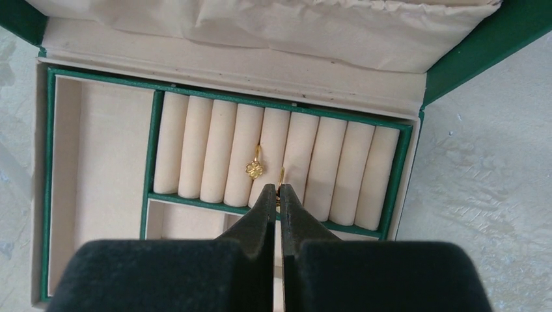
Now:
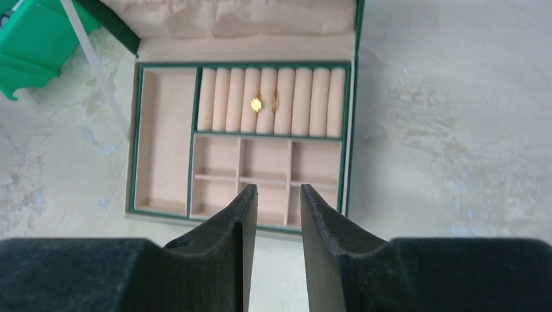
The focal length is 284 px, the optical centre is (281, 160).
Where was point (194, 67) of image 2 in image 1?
[149, 87]
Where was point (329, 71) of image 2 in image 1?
[374, 127]
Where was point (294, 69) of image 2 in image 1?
[318, 116]
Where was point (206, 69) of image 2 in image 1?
[170, 93]
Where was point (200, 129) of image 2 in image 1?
[159, 190]
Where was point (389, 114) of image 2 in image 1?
[428, 173]
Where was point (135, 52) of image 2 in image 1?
[38, 43]
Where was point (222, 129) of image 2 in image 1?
[195, 196]
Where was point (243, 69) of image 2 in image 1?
[235, 105]
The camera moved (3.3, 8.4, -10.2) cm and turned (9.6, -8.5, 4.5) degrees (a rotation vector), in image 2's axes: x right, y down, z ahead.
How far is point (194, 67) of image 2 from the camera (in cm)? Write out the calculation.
In image 1: (149, 87)
Lens distortion: small
Without the rotation = (149, 87) rotated by (-9.6, 8.5, -4.5) degrees = (197, 147)
Disparity in y = 147 - 67 = 80 px
Pixels from centre = 147 - 160 = -13 px
Depth = (focal length · move down - pixels from centre · move ahead) / disparity = (284 · 8.4 - (-13) · (-10.2)) / 80 = (2385.6 - 132.6) / 80 = 2253 / 80 = 28.2 cm
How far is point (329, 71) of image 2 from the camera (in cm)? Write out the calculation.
In image 1: (374, 127)
Lens distortion: small
Without the rotation = (374, 127) rotated by (-9.6, 8.5, -4.5) degrees = (421, 165)
Disparity in y = 165 - 71 = 94 px
Pixels from centre = 165 - 160 = 5 px
Depth = (focal length · move down - pixels from centre · move ahead) / disparity = (284 · 8.4 - 5 · (-10.2)) / 94 = (2385.6 - (-51)) / 94 = 2436.6 / 94 = 25.9 cm
